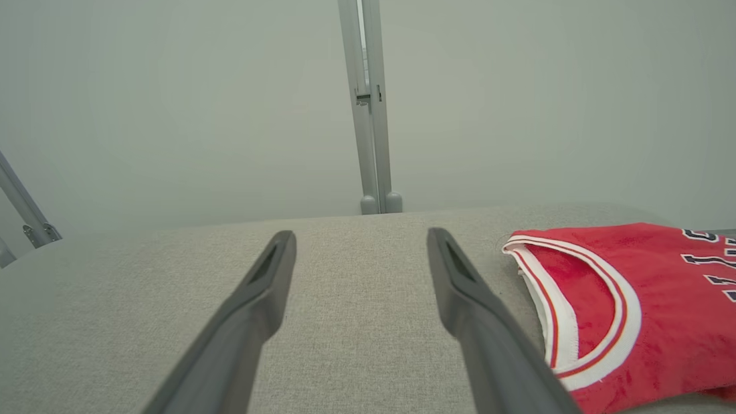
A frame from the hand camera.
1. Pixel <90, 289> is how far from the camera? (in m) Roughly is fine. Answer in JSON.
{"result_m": 0.40}
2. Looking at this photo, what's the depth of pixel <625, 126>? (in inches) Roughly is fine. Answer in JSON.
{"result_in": 24}
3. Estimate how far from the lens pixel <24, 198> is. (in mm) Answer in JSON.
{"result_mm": 734}
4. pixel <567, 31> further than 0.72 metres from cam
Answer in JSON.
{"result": false}
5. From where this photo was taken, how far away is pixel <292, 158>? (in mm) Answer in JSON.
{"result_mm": 653}
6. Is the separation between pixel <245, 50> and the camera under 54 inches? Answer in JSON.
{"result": true}
